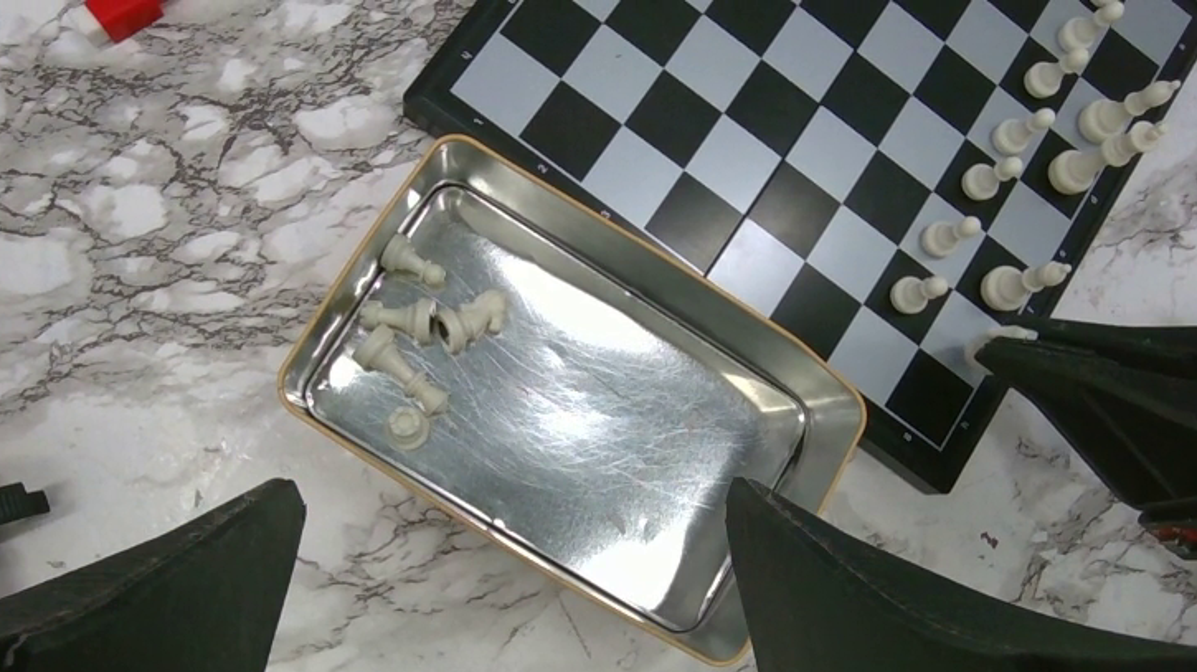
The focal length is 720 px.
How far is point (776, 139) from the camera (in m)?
0.30
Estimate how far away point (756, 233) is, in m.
0.30
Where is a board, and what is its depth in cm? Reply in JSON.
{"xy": [765, 127], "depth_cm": 30.5}
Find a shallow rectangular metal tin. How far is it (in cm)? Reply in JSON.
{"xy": [639, 395], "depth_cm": 30.2}
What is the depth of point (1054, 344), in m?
0.26
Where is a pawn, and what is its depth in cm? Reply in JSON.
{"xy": [940, 238], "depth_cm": 30.6}
